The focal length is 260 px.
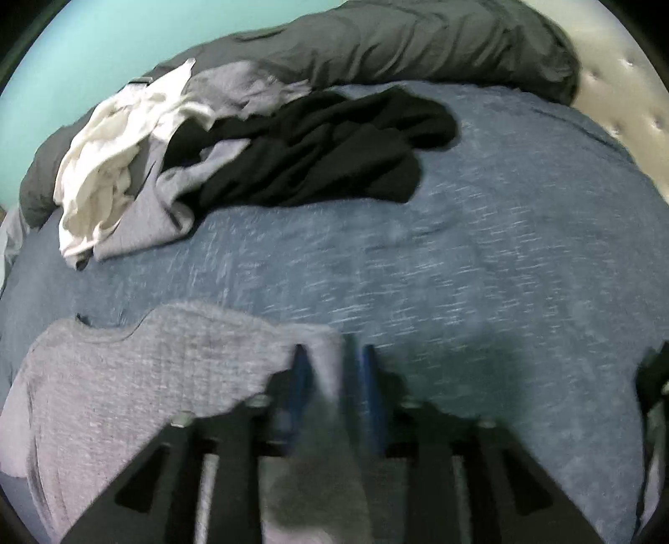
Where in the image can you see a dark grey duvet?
(397, 46)

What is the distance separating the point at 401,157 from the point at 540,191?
0.541ft

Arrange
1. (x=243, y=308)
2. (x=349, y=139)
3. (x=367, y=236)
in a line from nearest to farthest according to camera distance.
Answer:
(x=243, y=308) < (x=367, y=236) < (x=349, y=139)

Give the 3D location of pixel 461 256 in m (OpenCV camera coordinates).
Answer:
(0.095, -0.023, 0.176)

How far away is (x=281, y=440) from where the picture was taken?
6.1 cm

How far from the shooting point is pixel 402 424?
0.226 ft

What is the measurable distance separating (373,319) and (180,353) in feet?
0.429

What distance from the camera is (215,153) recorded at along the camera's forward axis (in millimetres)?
252

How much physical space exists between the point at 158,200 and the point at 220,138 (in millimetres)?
118

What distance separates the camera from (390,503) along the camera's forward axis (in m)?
0.099

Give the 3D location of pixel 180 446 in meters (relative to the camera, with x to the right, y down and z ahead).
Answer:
(-0.042, 0.044, 0.051)

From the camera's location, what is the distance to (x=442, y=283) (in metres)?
0.168

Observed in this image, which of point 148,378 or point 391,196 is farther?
point 391,196

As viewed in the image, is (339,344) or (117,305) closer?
(339,344)

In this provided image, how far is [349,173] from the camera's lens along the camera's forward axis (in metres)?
0.207

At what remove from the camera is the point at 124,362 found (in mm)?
149

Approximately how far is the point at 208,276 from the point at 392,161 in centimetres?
19.2

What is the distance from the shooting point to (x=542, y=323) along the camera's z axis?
137mm
